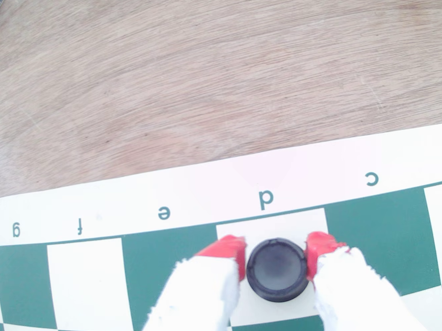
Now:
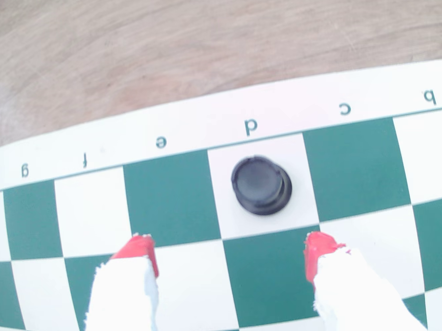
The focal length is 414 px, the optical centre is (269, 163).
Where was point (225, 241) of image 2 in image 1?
[234, 327]
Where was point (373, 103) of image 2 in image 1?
[404, 171]
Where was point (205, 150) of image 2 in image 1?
[213, 225]
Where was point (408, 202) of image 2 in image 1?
[438, 284]
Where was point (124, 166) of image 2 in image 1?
[123, 237]
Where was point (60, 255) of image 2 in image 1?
[54, 327]
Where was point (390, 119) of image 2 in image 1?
[421, 189]
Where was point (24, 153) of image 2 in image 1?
[16, 210]
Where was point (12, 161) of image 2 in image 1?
[3, 217]
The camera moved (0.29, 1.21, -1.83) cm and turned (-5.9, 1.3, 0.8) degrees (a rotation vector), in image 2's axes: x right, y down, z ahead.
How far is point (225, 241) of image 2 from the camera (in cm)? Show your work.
Match in image 1: (234, 327)
Lens distortion: too large to triangulate
Depth ≈ 15.5 cm
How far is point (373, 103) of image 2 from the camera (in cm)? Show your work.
Match in image 1: (404, 171)
Lens distortion: too large to triangulate
Depth ≈ 16.0 cm
